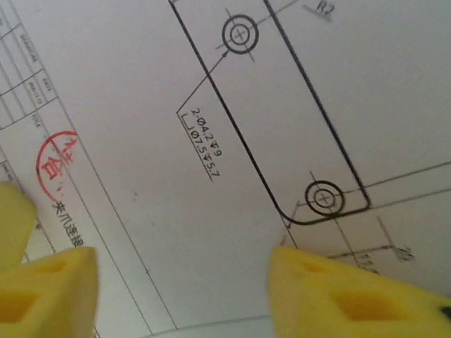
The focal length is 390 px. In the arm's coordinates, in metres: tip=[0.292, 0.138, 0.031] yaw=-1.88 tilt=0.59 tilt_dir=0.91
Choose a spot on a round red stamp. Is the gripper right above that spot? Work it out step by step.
Round red stamp: pixel (55, 158)
Going straight down, the gripper lands at: (208, 241)
Error right in the image ≈ -0.055 m
Error up in the image ≈ 0.014 m
Image right, in the arm's axes = (cos(yaw), sin(yaw)) = (cos(-1.88), sin(-1.88)) = (-0.304, -0.953)
Image up, in the arm's axes = (-sin(yaw), cos(yaw)) = (0.953, -0.304)
Move = error right * image right + error up * image up = -0.055 * (-0.304, -0.953) + 0.014 * (0.953, -0.304) = (0.030, 0.048) m
New position = tip + move = (0.292, 0.138) + (0.030, 0.048) = (0.322, 0.186) m
Distance to move = sqrt(0.030^2 + 0.048^2) = 0.057 m
Lined up (within 0.02 m)? 0.057 >= 0.02, so no
